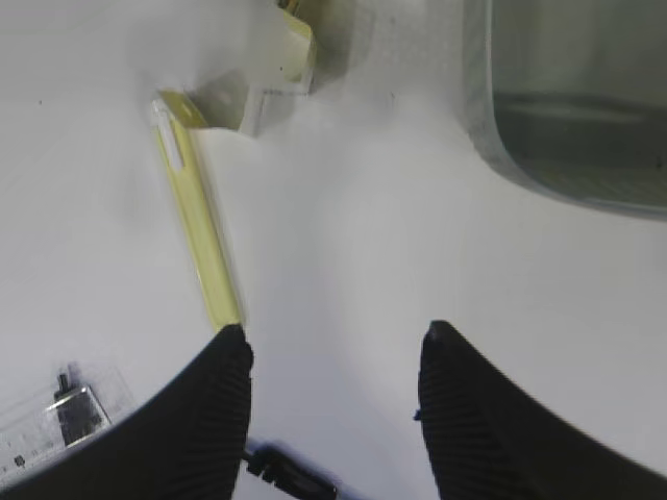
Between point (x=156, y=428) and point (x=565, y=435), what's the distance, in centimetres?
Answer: 5.9 centimetres
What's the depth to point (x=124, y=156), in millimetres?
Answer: 273 millimetres
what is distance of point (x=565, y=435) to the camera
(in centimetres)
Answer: 7.4 centimetres
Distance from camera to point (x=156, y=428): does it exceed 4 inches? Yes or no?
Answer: no
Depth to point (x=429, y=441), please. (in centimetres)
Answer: 10.8 centimetres
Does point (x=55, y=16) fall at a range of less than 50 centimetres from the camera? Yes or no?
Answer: yes
